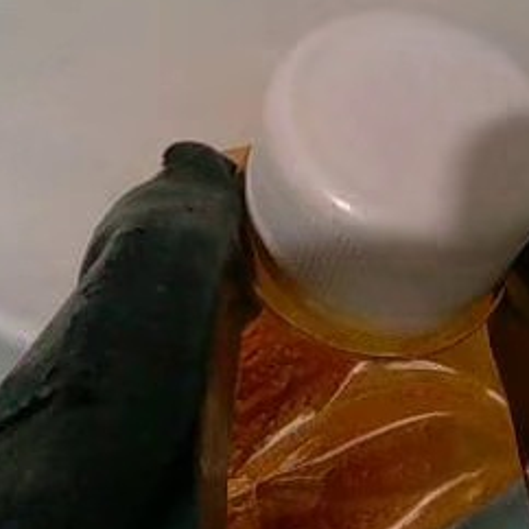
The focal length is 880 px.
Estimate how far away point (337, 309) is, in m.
0.08
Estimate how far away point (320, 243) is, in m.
0.08
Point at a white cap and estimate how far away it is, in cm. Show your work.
Pixel: (407, 149)
Edges: (341, 315), (456, 29)
Size in the image = sqrt((456 - 341)**2 + (315 - 29)**2) = 308 px
Actual size ~ 2.9 cm
Depth = focal length * actual size / size in the image = 880 * 2.9 / 308 = 8.3 cm
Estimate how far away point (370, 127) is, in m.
0.08
